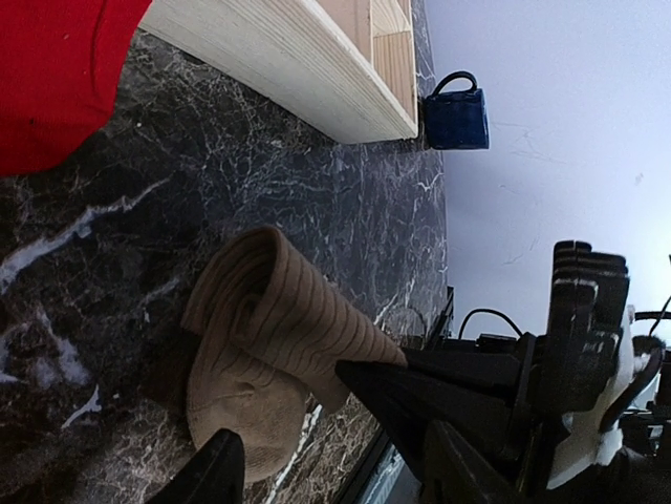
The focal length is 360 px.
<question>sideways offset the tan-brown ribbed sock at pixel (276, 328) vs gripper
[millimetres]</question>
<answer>20 millimetres left</answer>
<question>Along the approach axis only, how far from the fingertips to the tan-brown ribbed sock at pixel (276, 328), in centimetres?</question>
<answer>around 4 centimetres</answer>
